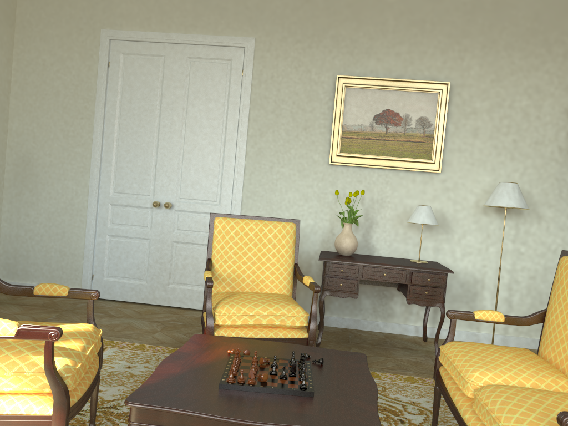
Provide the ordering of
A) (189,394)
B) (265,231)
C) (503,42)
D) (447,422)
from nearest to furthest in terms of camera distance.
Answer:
1. (189,394)
2. (447,422)
3. (265,231)
4. (503,42)

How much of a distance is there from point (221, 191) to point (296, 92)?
4.10 ft

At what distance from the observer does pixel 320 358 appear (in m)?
2.24

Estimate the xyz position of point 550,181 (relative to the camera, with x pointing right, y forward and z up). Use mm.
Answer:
(2547, 4701, 305)

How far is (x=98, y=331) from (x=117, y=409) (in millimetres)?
632

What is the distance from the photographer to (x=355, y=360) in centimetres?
234

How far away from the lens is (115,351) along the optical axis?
3.60m

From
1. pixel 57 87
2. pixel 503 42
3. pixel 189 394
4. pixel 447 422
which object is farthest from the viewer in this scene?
pixel 57 87

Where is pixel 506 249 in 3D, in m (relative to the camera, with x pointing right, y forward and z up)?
(2.15, 4.75, -0.36)

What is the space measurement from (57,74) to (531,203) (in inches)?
195

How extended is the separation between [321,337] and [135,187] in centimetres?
244

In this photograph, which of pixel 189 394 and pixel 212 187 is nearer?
pixel 189 394

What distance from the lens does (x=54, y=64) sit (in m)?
5.17

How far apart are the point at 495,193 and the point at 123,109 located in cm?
375

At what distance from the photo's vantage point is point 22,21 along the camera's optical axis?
5199mm

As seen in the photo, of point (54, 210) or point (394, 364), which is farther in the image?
point (54, 210)

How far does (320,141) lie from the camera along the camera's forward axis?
4.91m

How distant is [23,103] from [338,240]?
3.63 m

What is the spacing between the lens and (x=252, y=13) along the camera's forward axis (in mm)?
4956

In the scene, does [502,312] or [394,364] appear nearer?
[394,364]

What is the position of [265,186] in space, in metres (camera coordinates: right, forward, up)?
(-0.19, 4.97, 0.27)

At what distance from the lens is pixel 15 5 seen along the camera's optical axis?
5.18 m

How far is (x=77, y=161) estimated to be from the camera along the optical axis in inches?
203
